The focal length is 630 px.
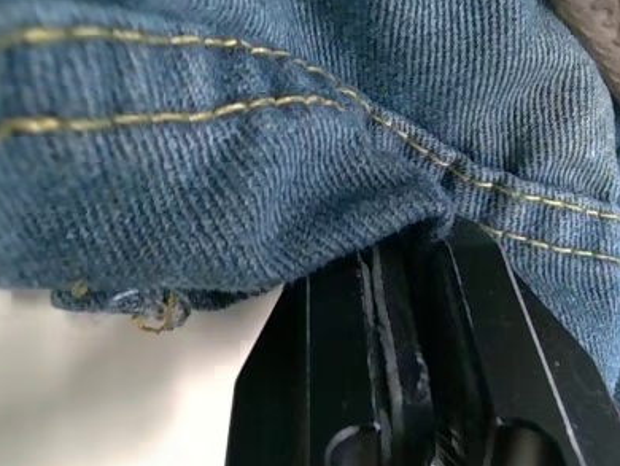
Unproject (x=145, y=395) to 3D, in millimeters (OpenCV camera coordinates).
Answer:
(-26, 25, 99)

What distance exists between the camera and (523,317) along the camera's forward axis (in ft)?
0.22

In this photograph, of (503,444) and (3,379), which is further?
(3,379)

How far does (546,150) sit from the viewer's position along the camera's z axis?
0.10 metres

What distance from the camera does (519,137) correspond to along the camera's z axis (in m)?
0.10

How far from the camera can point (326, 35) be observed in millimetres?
84

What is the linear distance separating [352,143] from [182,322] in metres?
0.04

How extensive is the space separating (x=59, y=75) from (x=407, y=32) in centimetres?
4.8

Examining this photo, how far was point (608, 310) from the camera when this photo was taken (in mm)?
105

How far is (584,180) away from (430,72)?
0.03m

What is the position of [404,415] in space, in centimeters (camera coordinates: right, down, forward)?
(1.0, 1.8, 6.4)

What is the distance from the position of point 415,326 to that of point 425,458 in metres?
0.01

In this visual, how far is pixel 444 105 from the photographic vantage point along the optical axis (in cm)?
9.2

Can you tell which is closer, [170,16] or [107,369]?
[170,16]

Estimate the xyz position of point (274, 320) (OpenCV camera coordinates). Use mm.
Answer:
(-4, 9, 67)

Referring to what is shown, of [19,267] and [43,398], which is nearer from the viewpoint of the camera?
[19,267]

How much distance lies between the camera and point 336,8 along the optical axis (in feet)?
0.27

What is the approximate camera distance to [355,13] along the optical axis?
0.274 ft

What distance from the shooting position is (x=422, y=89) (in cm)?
9.0

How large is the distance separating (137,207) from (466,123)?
5.3 cm
